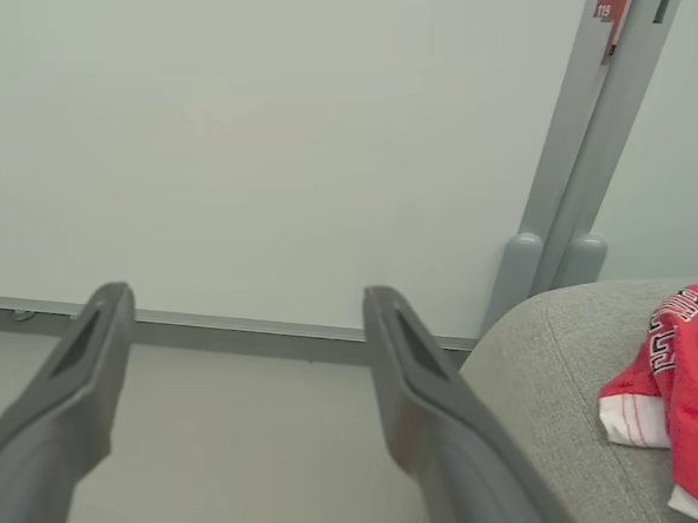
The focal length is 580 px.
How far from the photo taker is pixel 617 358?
363mm

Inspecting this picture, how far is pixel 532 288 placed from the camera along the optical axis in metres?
0.734

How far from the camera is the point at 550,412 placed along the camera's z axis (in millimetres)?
356

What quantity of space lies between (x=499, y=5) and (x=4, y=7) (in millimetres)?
487

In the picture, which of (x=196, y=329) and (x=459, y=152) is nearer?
(x=459, y=152)

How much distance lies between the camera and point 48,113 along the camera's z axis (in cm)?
59.0

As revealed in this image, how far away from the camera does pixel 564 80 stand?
0.614 meters

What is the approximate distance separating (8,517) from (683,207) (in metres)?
0.747

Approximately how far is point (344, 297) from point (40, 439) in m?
0.666

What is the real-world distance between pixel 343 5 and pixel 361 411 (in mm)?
469

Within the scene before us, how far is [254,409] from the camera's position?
28.20 inches

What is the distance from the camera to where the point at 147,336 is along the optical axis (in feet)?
2.635

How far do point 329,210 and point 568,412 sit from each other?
0.379m

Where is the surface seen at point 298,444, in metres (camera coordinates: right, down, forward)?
(-0.059, 0.215, 0.683)

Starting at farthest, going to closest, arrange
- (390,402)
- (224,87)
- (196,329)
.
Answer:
(196,329) → (224,87) → (390,402)

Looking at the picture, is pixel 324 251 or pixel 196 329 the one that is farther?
pixel 196 329

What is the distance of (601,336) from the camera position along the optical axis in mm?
382

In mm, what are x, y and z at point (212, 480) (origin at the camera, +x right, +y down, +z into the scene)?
(-148, 241, 622)

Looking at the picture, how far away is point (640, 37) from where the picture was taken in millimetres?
599

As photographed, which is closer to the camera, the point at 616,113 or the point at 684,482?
the point at 684,482

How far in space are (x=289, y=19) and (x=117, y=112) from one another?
208mm

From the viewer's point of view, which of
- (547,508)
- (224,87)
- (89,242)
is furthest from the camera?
(89,242)

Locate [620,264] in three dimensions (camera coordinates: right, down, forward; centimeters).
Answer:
(30.2, 0.3, 72.8)
